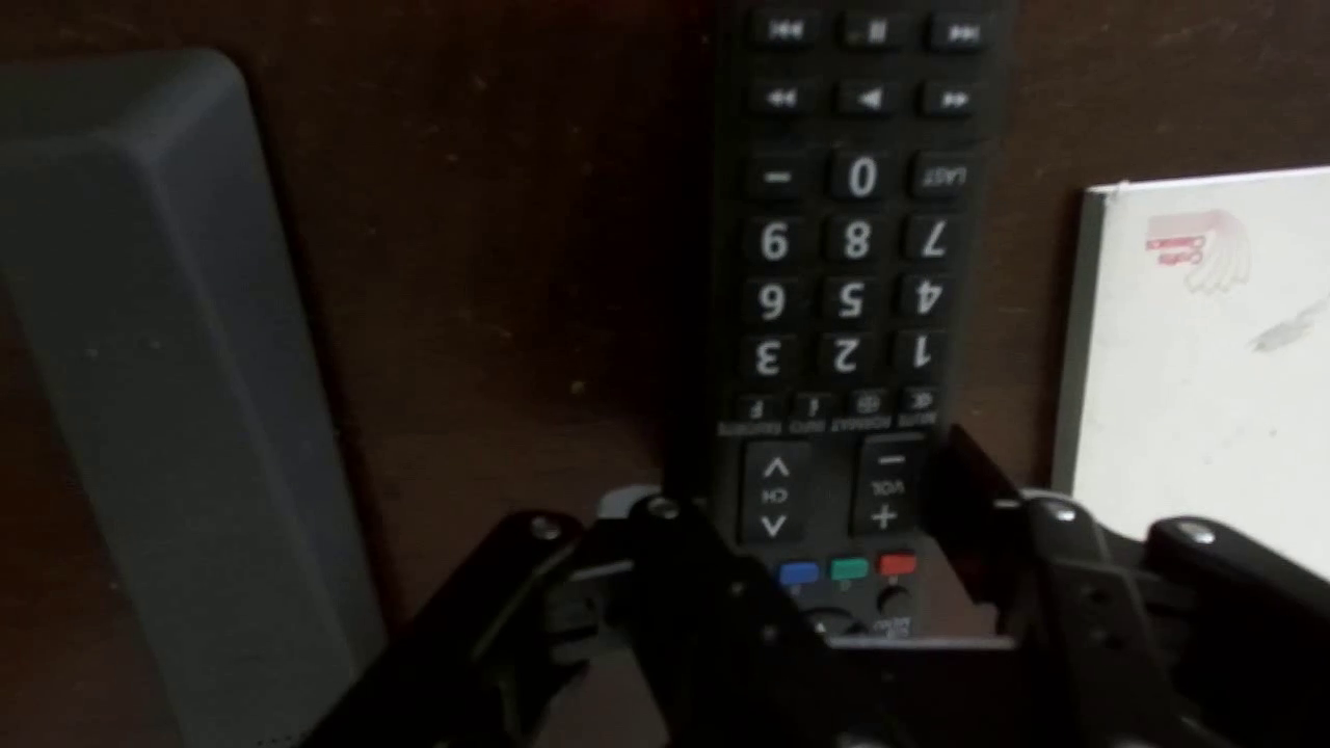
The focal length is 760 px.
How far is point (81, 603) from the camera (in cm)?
16.8
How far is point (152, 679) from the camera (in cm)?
17.7
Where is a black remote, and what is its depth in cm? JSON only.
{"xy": [860, 81], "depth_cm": 12.2}
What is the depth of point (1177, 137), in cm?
16.8
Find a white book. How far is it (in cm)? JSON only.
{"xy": [1193, 411], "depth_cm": 18.5}
